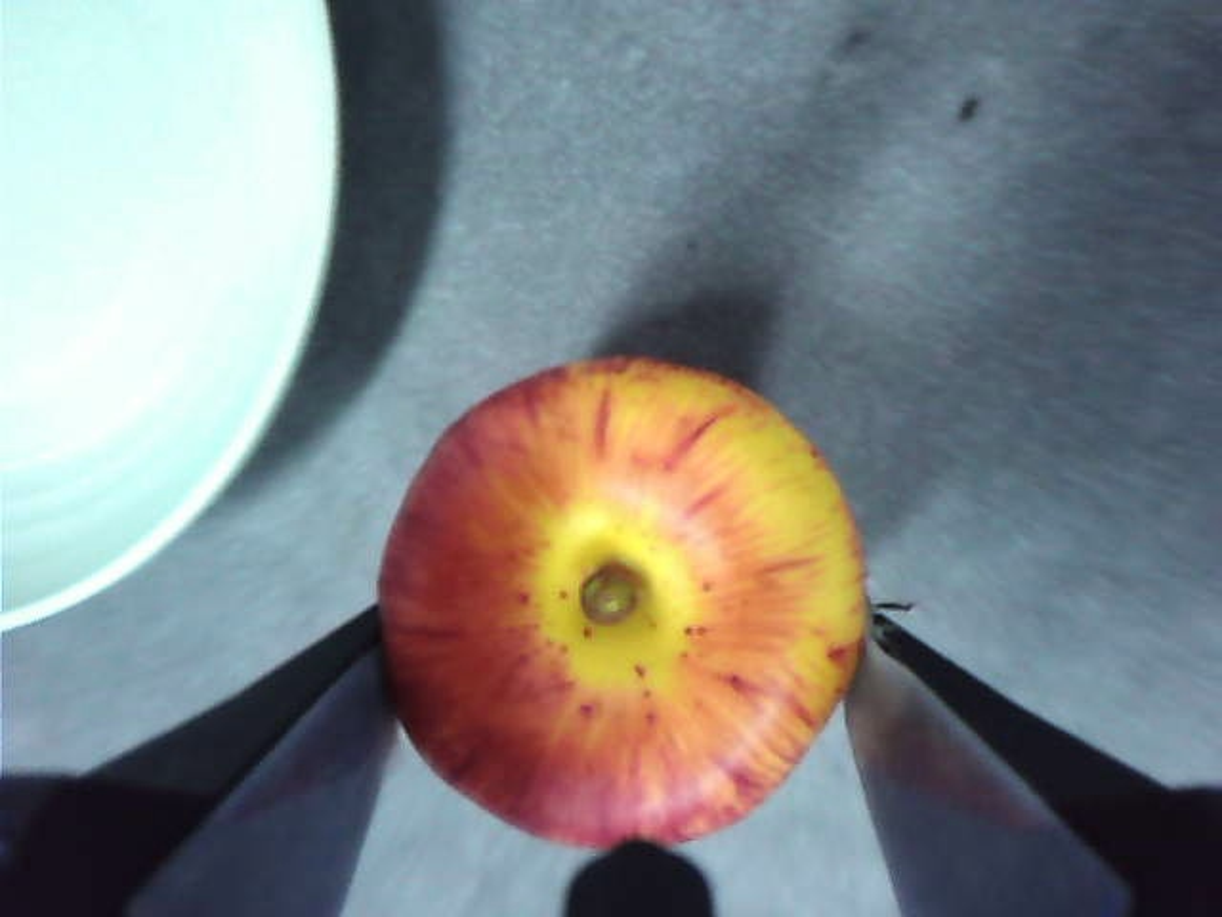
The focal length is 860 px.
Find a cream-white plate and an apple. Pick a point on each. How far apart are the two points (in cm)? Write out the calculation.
Cream-white plate: at (167, 153), depth ≈ 16.7 cm
Apple: at (621, 587), depth ≈ 11.3 cm
Difference across the image ≈ 11.6 cm
Depth difference = 16.7 − 11.3 = 5.4 cm
Distance = √(difference across the image² + depth difference²) = √(11.6² + 5.4²) = 12.8 cm
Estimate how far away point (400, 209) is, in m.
0.17
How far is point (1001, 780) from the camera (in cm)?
10.2
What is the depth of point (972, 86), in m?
0.16
